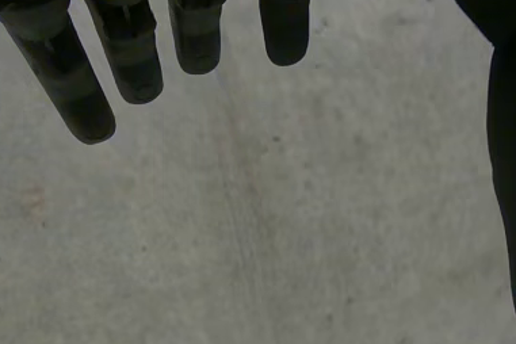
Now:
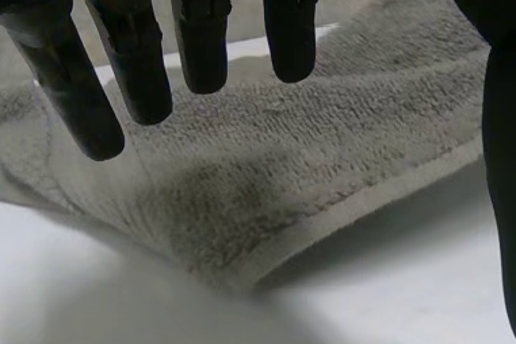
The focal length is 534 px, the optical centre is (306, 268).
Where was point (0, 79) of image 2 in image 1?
out of view
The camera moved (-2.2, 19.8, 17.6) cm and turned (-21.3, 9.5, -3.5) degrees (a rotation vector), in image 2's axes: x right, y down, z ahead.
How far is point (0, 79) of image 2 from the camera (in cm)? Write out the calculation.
Same point in image 1: out of view, so can't triangulate
Depth ≈ 56.3 cm
